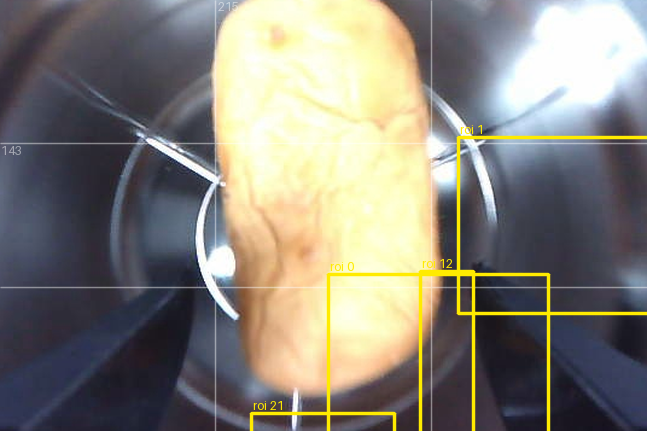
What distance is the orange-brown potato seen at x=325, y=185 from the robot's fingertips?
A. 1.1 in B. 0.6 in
A.

